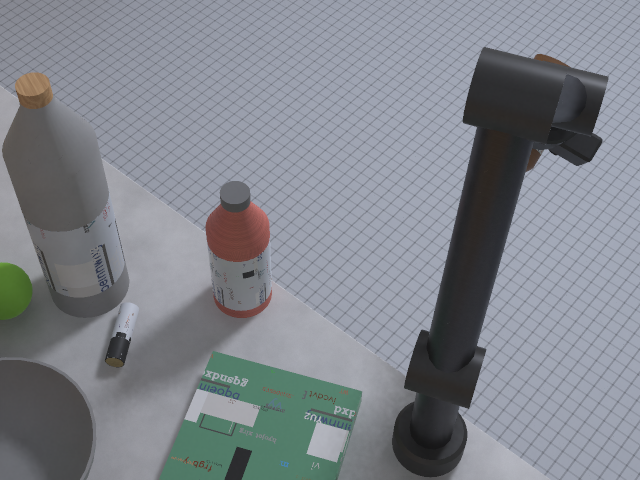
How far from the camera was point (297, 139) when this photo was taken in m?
2.46

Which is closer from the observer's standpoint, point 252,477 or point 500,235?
point 500,235

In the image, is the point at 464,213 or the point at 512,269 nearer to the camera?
the point at 464,213

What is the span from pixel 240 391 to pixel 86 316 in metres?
0.20

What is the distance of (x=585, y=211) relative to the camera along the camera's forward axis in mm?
2337

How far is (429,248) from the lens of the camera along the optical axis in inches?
89.12

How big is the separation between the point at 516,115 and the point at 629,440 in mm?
1464

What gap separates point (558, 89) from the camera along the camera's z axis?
0.68 metres

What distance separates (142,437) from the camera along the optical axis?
102.3 cm

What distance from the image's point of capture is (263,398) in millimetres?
1026

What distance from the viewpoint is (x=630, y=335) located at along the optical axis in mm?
2134

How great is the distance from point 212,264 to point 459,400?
31.5cm

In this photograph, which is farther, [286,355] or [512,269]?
[512,269]

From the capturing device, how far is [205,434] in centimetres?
100.0

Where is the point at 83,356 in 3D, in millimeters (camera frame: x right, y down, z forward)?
(-253, 125, 1079)

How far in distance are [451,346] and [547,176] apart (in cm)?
162.6

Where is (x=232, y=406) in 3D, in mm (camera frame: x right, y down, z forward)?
(-89, 169, 1020)

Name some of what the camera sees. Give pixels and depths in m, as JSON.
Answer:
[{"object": "battery", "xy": [122, 335], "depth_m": 1.072}]
